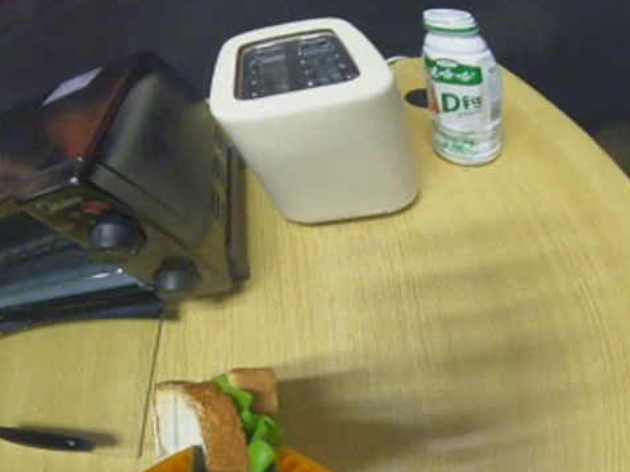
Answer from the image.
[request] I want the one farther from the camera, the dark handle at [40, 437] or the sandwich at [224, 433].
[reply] the dark handle
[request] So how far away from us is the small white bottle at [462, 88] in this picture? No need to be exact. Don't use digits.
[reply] three hundred twenty-nine millimetres
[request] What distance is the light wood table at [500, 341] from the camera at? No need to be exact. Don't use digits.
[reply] two hundred eighty-eight millimetres
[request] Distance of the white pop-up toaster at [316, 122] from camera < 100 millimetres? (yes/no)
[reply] no
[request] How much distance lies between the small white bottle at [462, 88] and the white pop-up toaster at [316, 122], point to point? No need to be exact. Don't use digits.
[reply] one hundred forty-three millimetres
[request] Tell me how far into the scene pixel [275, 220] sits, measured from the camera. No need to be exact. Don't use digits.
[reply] four hundred four millimetres
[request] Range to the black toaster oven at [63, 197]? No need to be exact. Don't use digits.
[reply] two hundred fifteen millimetres
